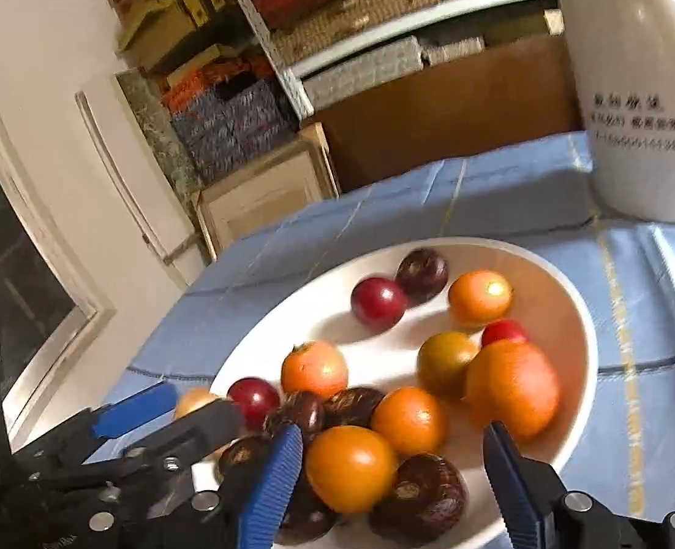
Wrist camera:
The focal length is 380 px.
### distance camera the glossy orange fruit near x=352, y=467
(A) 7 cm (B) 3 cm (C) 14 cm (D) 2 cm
(C) 14 cm

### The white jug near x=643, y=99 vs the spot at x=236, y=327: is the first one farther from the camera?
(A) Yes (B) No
(B) No

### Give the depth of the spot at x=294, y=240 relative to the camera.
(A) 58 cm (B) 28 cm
(A) 58 cm

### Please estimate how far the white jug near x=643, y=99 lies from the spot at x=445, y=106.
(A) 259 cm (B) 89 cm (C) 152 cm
(B) 89 cm

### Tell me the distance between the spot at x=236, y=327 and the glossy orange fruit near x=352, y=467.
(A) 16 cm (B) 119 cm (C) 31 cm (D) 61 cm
(C) 31 cm

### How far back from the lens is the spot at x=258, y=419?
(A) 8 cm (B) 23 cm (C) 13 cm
(B) 23 cm

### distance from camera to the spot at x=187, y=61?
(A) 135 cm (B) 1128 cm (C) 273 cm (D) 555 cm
(A) 135 cm

